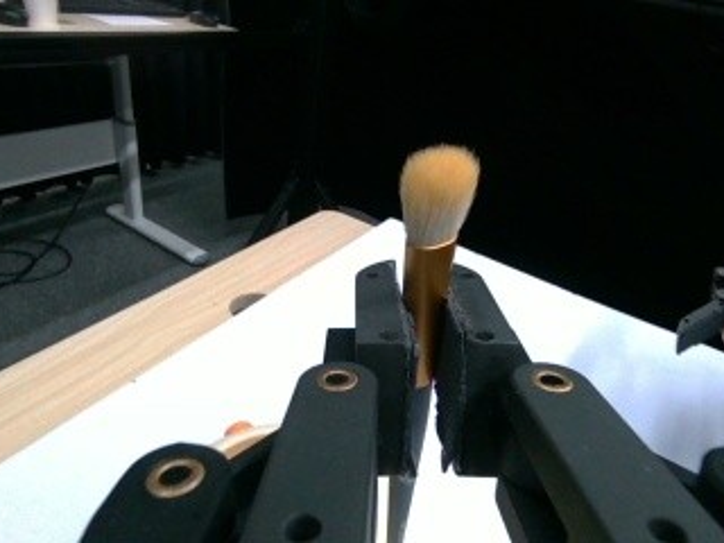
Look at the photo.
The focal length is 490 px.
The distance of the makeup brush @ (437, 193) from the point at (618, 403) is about 42.7 cm.
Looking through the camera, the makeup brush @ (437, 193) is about 7.6 cm away.
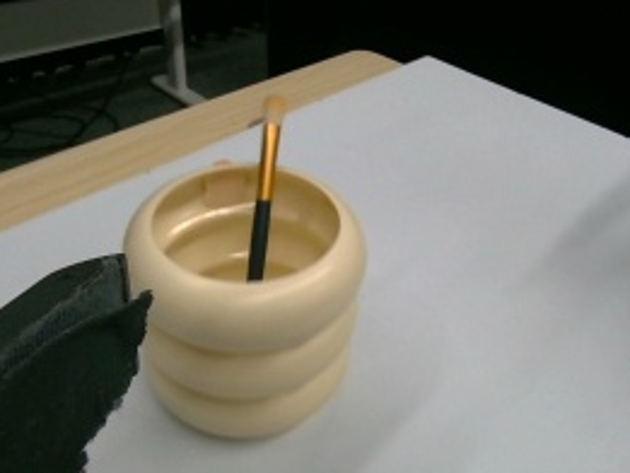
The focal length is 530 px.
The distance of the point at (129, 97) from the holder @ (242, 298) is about 190.4 cm.
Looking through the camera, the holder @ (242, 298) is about 19.5 cm away.
